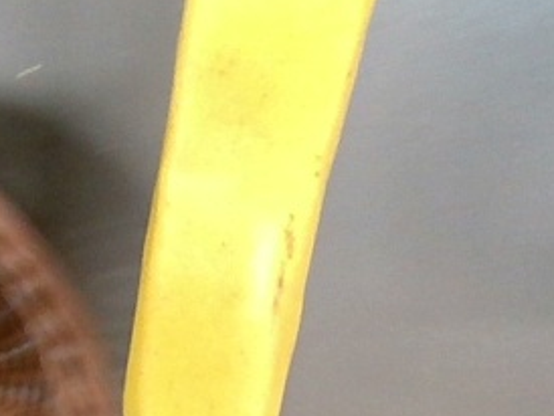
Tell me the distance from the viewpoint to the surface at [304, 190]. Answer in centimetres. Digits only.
13.1
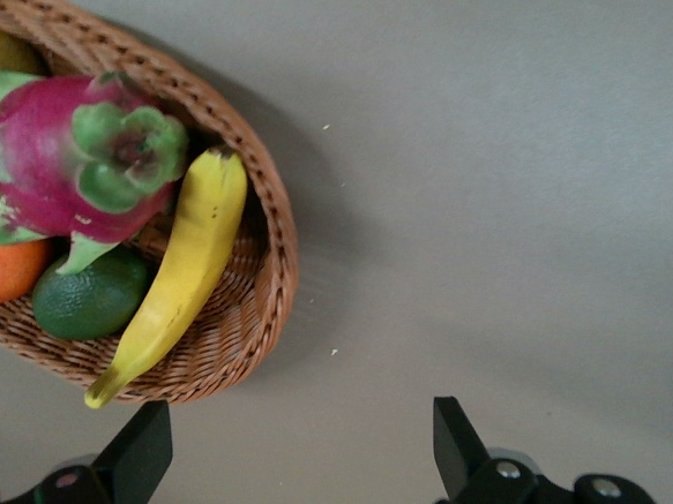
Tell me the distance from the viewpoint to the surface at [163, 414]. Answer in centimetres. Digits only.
14.4
